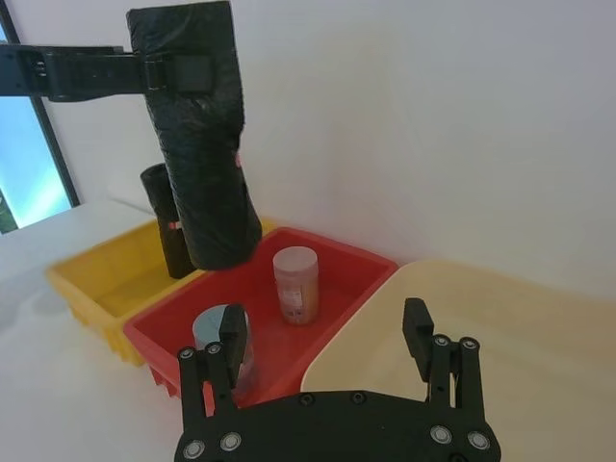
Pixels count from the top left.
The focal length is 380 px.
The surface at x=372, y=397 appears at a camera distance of 11.3 cm.
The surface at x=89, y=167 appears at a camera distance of 81.4 cm.
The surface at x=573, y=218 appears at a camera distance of 33.2 cm.
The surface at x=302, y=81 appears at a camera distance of 43.0 cm.
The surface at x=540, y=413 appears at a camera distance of 33.3 cm.
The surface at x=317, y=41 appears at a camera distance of 39.9 cm.
